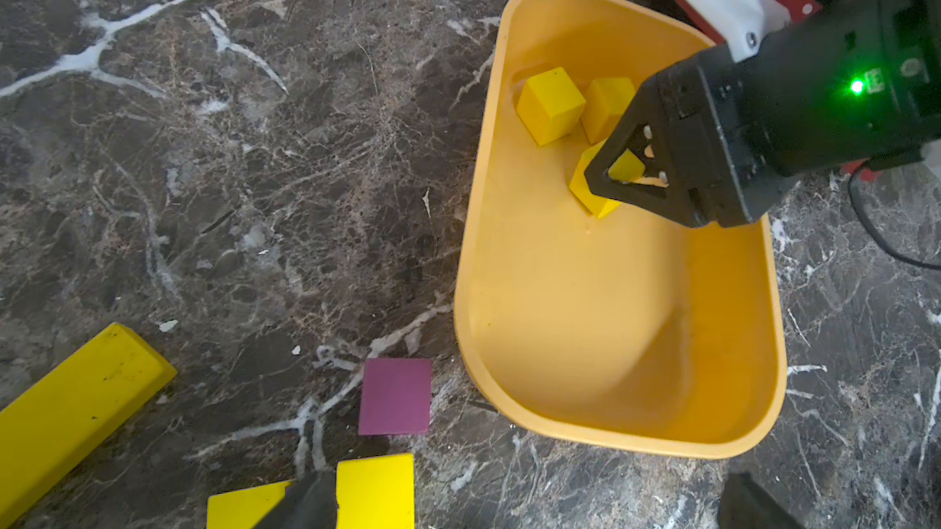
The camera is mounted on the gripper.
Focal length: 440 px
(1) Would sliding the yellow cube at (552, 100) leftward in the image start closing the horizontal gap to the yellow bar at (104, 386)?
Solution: yes
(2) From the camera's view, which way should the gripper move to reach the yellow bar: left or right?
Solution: left
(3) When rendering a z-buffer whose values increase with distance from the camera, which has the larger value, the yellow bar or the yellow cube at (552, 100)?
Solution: the yellow cube
